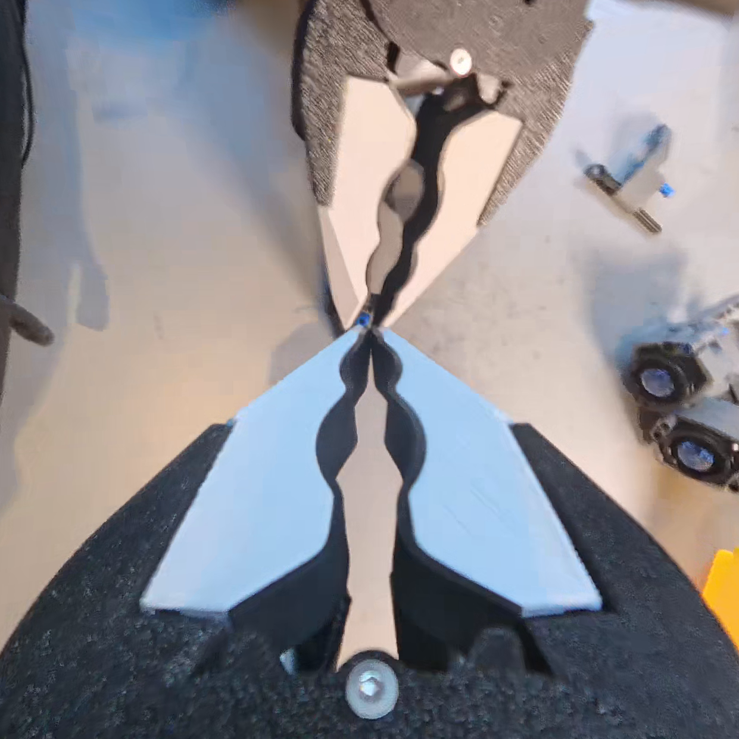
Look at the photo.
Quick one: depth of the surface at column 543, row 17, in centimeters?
The camera is 14.6 centimeters from the surface at column 543, row 17.
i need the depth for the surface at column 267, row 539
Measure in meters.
Its depth is about 0.072 meters.
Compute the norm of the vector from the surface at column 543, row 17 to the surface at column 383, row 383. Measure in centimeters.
Estimated: 12.1 centimeters.
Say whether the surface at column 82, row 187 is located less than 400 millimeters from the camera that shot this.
Yes
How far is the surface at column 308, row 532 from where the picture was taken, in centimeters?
The camera is 7.3 centimeters from the surface at column 308, row 532.
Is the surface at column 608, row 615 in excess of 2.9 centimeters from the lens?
Yes
